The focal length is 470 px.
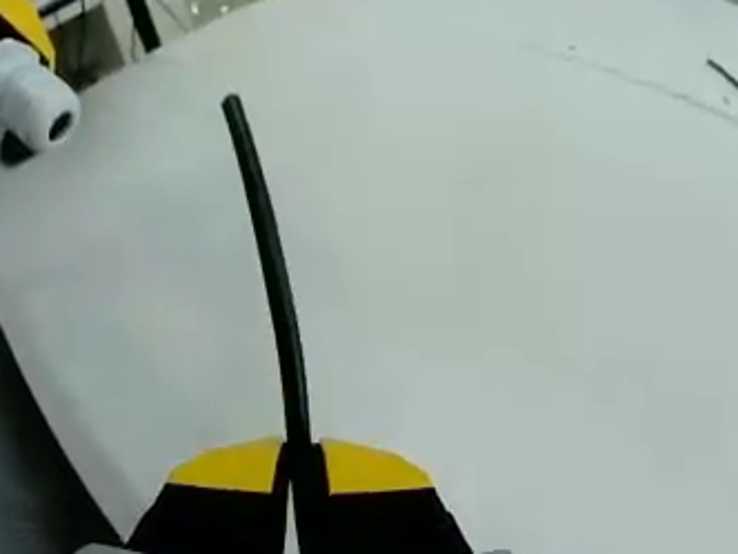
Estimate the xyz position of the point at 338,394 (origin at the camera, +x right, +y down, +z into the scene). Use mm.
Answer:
(-13, 58, 228)

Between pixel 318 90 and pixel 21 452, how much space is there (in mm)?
400

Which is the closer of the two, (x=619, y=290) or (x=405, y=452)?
(x=405, y=452)

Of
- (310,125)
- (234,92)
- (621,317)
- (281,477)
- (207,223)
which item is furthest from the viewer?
(234,92)

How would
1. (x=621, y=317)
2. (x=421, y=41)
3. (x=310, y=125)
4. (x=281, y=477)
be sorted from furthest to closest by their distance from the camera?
(x=421, y=41) → (x=310, y=125) → (x=621, y=317) → (x=281, y=477)

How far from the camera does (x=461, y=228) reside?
0.973 feet

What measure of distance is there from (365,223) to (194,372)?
0.142m

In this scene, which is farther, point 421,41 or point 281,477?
point 421,41

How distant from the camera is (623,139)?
34.8cm

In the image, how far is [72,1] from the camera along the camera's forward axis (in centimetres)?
43.4

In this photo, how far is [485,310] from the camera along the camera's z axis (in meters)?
0.254

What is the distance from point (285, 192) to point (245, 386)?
6.07 inches

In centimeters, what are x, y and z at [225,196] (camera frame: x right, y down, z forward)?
(-10.6, -5.9, 33.4)

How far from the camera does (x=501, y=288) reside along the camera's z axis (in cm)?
26.3

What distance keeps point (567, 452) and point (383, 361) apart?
10.5cm

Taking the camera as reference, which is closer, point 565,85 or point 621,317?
point 621,317

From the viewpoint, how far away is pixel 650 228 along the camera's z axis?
0.924ft

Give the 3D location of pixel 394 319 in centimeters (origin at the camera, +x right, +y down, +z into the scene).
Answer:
(1.4, 2.3, 25.6)

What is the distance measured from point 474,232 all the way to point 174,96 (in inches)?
14.38

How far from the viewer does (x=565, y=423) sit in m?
0.207

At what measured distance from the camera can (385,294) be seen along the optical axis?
0.267 m

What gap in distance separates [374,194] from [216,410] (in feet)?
0.587

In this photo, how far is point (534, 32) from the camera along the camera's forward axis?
19.80 inches
